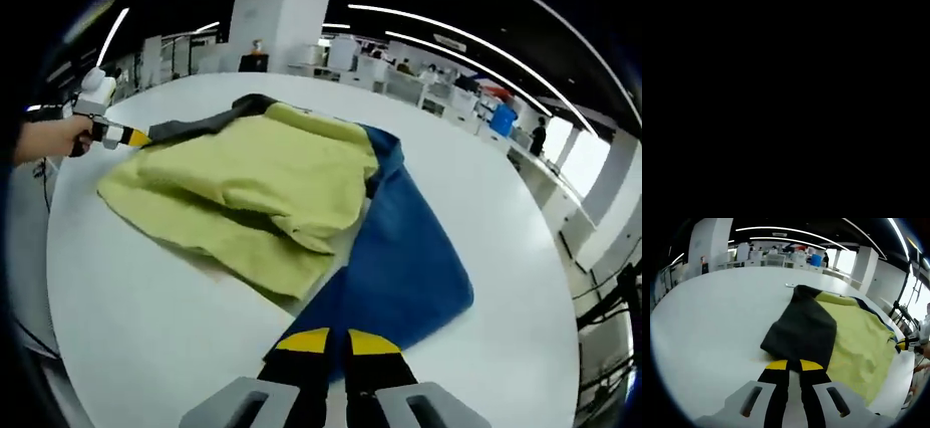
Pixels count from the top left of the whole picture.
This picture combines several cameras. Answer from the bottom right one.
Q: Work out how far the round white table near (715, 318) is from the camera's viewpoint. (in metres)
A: It's 0.157 metres away.
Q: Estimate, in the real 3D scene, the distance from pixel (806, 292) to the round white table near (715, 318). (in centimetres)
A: ~25.9 centimetres
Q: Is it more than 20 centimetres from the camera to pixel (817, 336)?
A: No
